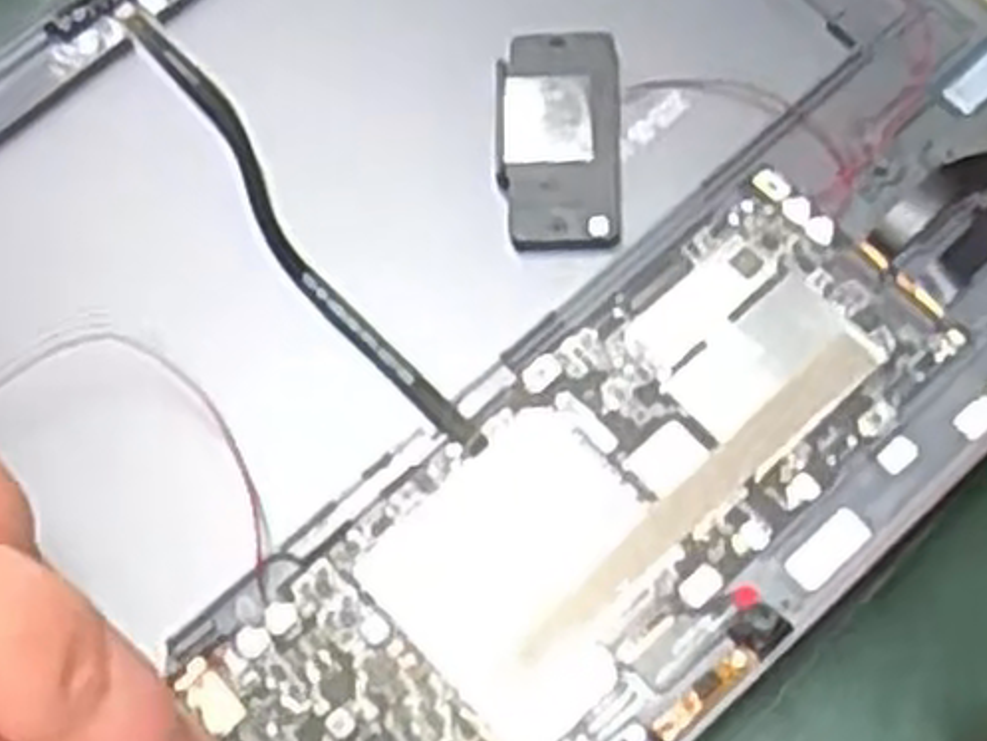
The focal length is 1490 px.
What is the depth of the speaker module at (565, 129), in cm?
25.1
